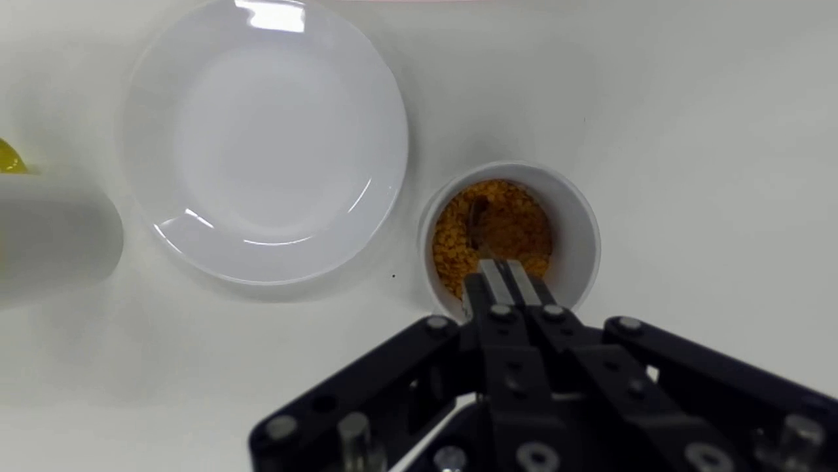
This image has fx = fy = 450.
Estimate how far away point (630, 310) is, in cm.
31.9
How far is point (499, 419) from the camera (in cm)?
7.6
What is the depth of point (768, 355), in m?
0.321
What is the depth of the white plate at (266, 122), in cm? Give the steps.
True span ≈ 18.9 cm
Opposite edges: (122, 142), (407, 142)
Span in the image = 407 - 122 = 285 px
Distance = focal length × true span / span in the image = 450 × 18.9 / 285 = 29.8 cm
